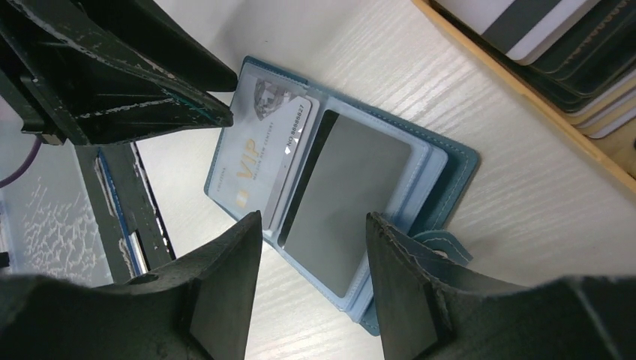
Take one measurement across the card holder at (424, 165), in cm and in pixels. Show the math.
True span ≈ 9.8 cm
Edge pixels: (295, 268), (365, 104)
Apparent span = √((365 − 295)² + (268 − 104)²) = 178 px
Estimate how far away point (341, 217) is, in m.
0.167
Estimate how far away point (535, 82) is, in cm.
11.0
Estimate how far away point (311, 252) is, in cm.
17.9
